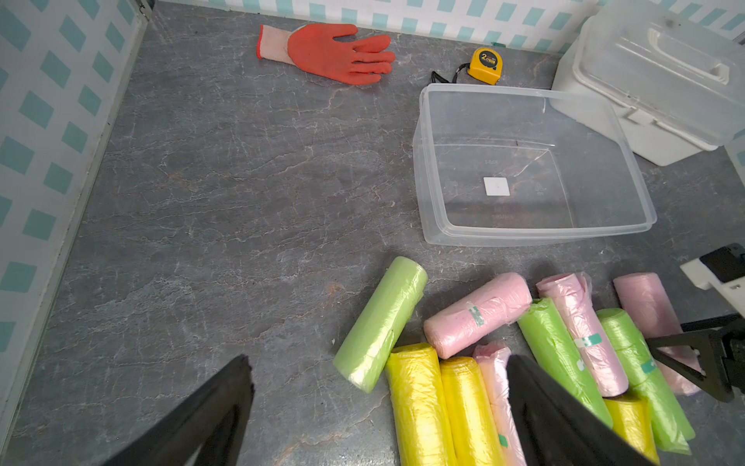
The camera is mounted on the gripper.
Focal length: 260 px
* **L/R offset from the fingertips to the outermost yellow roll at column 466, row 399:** right by 9.8 cm
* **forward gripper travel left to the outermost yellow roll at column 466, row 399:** 10.9 cm
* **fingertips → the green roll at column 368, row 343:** 19.9 cm
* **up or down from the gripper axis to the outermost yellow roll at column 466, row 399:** down
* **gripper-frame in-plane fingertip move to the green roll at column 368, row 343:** left by 0.8 cm and down by 14.6 cm
